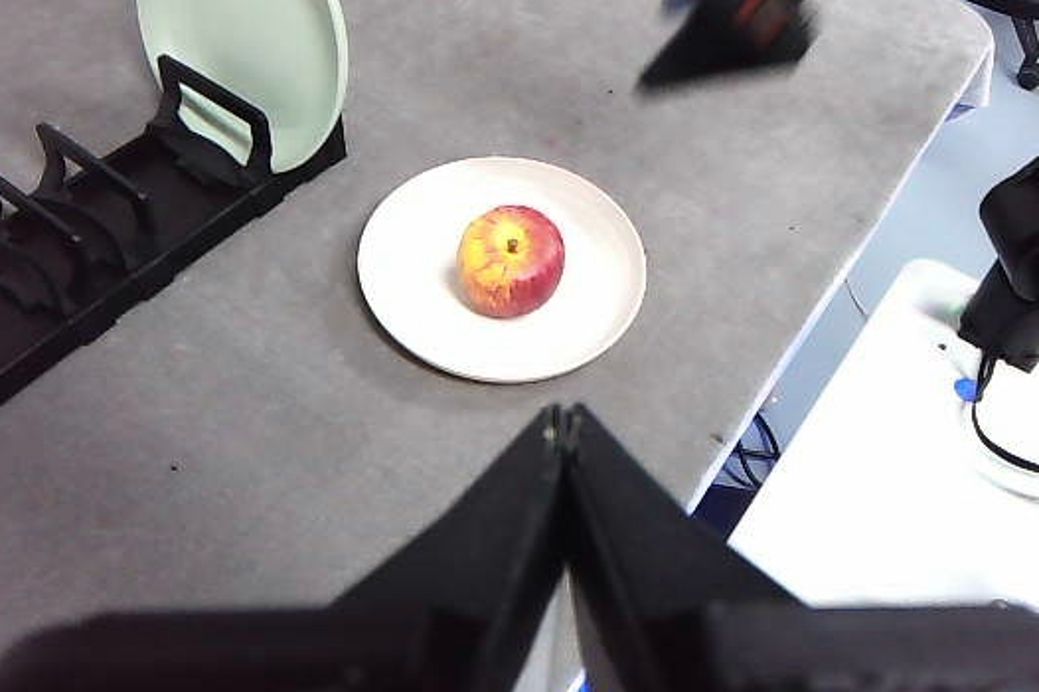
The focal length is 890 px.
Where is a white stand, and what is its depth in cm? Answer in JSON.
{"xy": [984, 432], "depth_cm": 59.7}
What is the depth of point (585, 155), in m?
0.734
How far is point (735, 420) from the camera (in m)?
0.585
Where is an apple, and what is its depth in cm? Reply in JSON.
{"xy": [510, 261], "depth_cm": 58.3}
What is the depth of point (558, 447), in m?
0.113
